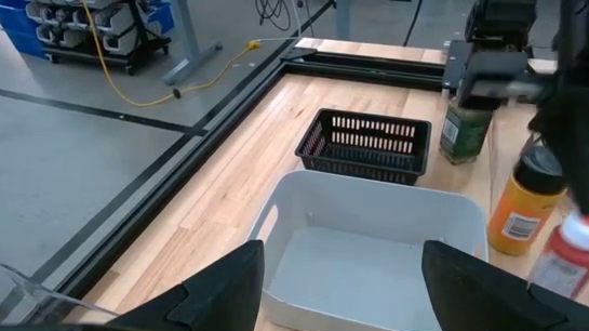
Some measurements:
Reading the photo row by row from the bottom, which of the orange spice bottle at (535,187) or the red-capped bottle at (576,250) would you reach first?
a: the orange spice bottle b: the red-capped bottle
b: the red-capped bottle
If a tag for the gripper must sit beside it facing the orange spice bottle at (535,187), should it go on the gripper's left or right side?
a: right b: left
a: right
